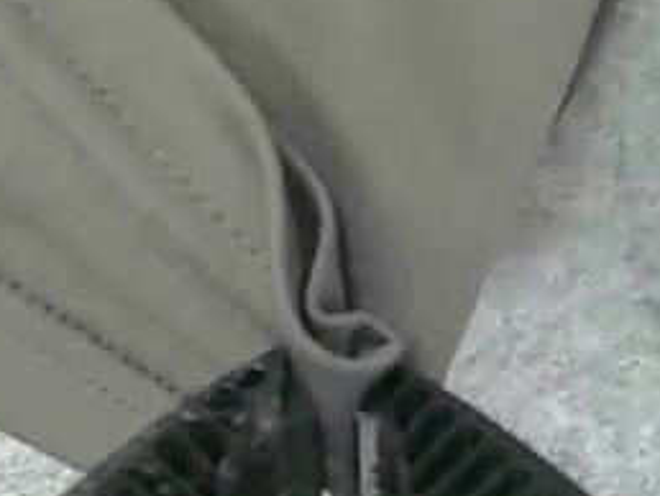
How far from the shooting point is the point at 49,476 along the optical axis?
0.18 m

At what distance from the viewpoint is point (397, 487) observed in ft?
0.36

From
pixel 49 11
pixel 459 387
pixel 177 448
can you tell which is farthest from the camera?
pixel 459 387

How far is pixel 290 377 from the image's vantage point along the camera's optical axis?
0.426 ft

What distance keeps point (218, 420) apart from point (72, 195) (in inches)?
1.96

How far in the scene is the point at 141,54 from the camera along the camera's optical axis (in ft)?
0.49

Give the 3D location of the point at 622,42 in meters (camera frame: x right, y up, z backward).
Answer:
(0.039, 0.027, -0.153)

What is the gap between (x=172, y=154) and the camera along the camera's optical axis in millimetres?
152

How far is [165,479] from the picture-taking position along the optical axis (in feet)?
0.36

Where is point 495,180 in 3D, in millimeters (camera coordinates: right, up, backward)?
(22, 9, -155)

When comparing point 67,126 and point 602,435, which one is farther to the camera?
point 602,435

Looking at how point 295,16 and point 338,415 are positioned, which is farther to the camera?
point 295,16

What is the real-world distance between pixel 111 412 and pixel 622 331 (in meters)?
0.07

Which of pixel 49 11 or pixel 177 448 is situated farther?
pixel 49 11

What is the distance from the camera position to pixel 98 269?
0.16 m

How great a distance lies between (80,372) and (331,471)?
0.05 m

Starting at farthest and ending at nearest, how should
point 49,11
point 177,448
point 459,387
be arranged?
point 459,387
point 49,11
point 177,448

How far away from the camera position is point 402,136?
0.15 metres

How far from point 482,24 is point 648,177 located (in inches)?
1.33

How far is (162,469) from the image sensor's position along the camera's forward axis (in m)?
0.11

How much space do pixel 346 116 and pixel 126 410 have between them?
0.174ft

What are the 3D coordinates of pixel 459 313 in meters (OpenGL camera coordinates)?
(0.018, -0.009, -0.164)
